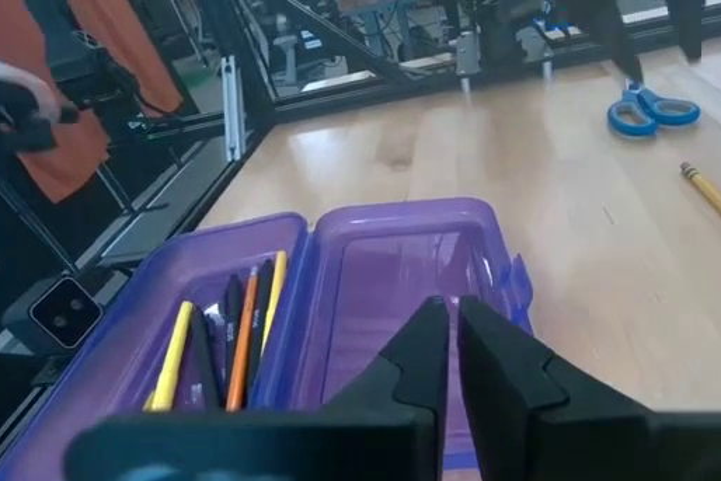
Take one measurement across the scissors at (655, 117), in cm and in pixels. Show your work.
Actual span ≈ 6.4 cm
Edges: (614, 103), (681, 126)
Span in the image = √((681 - 614)² + (126 - 103)²) = 71 px
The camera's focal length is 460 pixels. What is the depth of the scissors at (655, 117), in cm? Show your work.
Distance from the camera = focal length · actual span / span in the image = 460 · 6.4 / 71 = 41.5 cm
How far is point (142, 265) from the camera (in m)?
0.357
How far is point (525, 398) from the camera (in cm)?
6.5
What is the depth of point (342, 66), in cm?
61.9
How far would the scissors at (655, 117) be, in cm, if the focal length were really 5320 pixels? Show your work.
Distance from the camera = focal length · actual span / span in the image = 5320 · 6.4 / 71 = 479.5 cm
